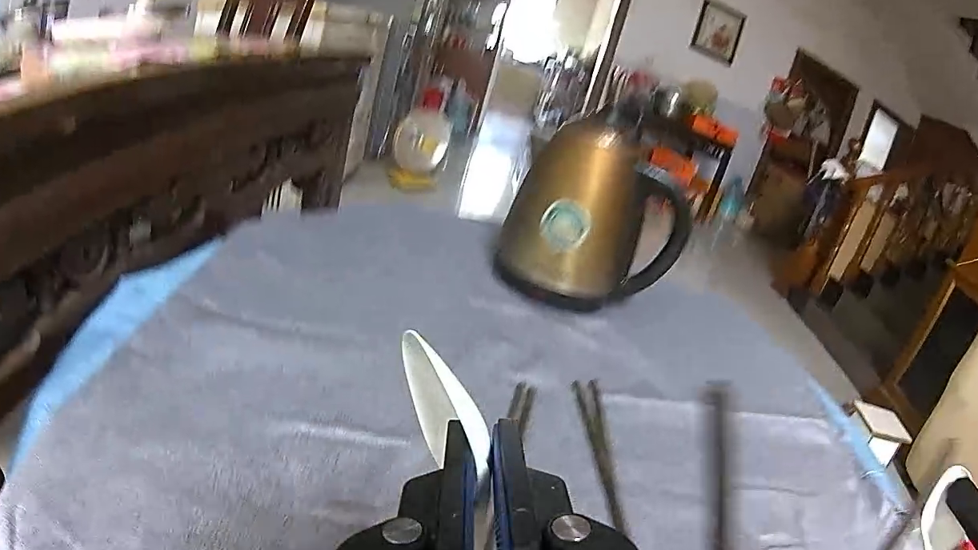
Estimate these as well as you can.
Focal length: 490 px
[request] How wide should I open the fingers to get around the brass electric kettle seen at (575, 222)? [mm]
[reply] 235 millimeters.
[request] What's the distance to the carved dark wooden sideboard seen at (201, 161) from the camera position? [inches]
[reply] 18.0 inches.
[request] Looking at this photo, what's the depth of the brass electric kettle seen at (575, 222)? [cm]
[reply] 52.8 centimeters.
